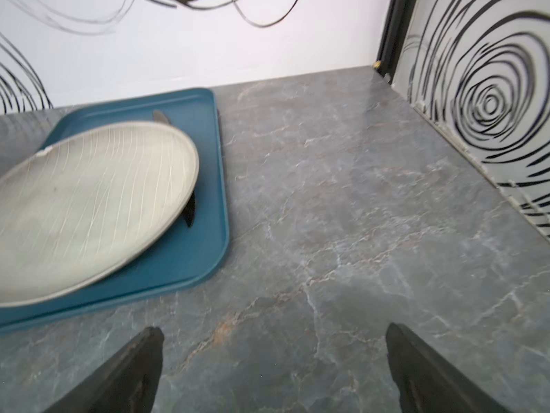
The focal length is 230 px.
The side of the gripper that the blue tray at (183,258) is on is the left.
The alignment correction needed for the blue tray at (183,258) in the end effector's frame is 0.075 meters to the left and 0.033 meters down.
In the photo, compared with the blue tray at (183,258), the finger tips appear lower.
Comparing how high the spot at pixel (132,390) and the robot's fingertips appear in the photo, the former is lower.
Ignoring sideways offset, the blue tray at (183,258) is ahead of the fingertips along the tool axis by 0.087 meters.
